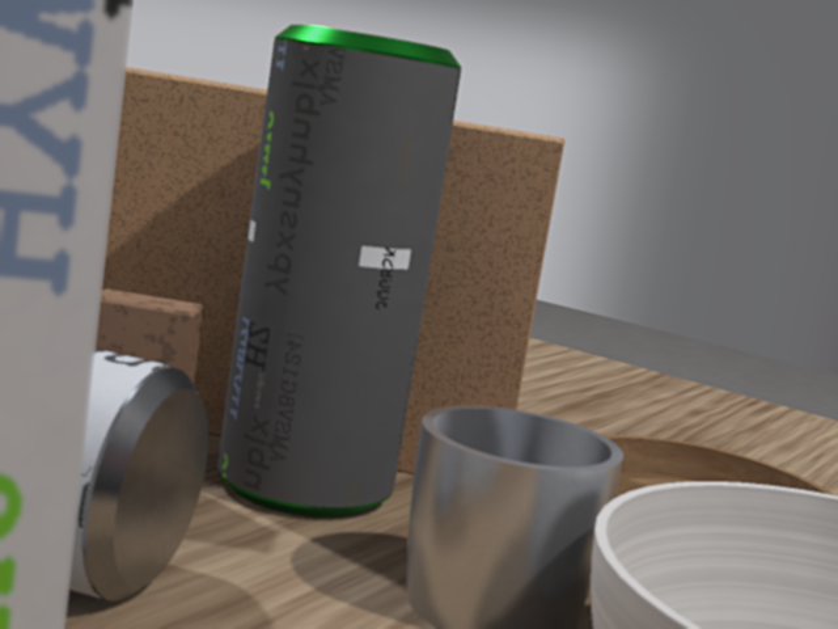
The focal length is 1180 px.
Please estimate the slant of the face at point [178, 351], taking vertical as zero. 0 deg
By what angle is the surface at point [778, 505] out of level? 86 deg
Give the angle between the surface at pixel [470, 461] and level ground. 89 deg
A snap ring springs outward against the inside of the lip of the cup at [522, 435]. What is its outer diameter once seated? 44 mm
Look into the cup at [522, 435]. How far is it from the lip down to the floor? 41 mm
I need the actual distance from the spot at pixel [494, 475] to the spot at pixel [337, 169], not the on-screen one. 96 mm
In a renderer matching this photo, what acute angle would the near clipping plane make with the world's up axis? 10 deg
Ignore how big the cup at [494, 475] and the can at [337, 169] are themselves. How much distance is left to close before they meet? 32 mm
